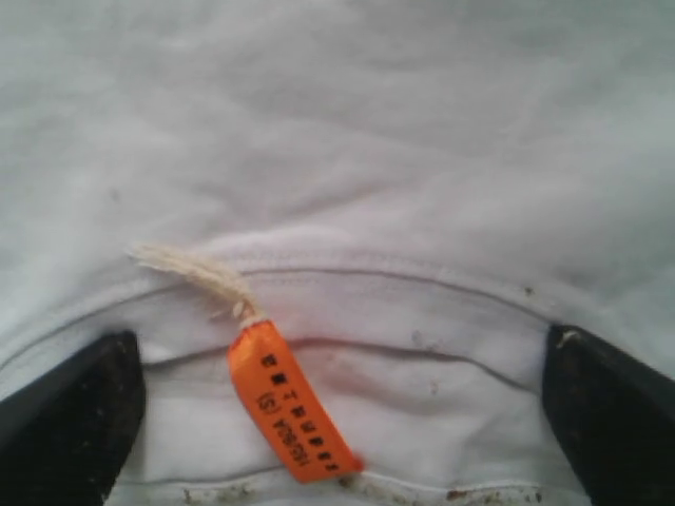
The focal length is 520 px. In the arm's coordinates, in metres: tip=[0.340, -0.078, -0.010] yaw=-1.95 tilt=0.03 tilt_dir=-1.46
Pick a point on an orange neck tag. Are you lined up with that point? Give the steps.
Orange neck tag: pixel (283, 414)
Spot straight below the gripper: (342, 360)
Gap right in the image ≈ -0.012 m
Gap up in the image ≈ -0.004 m
Image right, in the arm's axes = (cos(yaw), sin(yaw)) = (cos(-1.95), sin(-1.95)) = (-0.370, -0.929)
Image up, in the arm's axes = (-sin(yaw), cos(yaw)) = (0.929, -0.370)
Move = gap right × image right + gap up × image up = -0.012 × (-0.370, -0.929) + (-0.004) × (0.929, -0.370) = (0.001, 0.013) m
Goal = tip + move = (0.340, -0.078) + (0.001, 0.013) = (0.341, -0.065) m
Length of the move = √(0.001² + 0.013²) = 0.013 m
Lined up (within 0.02 m)? 0.013 < 0.02, so yes
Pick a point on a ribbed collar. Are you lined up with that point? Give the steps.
Ribbed collar: pixel (443, 290)
Spot straight below the gripper: (342, 360)
Gap right in the image ≈ 0.023 m
Gap up in the image ≈ 0.018 m
Image right, in the arm's axes = (cos(yaw), sin(yaw)) = (cos(-1.95), sin(-1.95)) = (-0.370, -0.929)
Image up, in the arm's axes = (-sin(yaw), cos(yaw)) = (0.929, -0.370)
Move = gap right × image right + gap up × image up = 0.023 × (-0.370, -0.929) + 0.018 × (0.929, -0.370) = (0.008, -0.028) m
Goal = tip + move = (0.340, -0.078) + (0.008, -0.028) = (0.348, -0.106) m
Length of the move = √(0.008² + (-0.028)²) = 0.029 m
Lined up (within 0.02 m)? 0.029 ≥ 0.02, so no
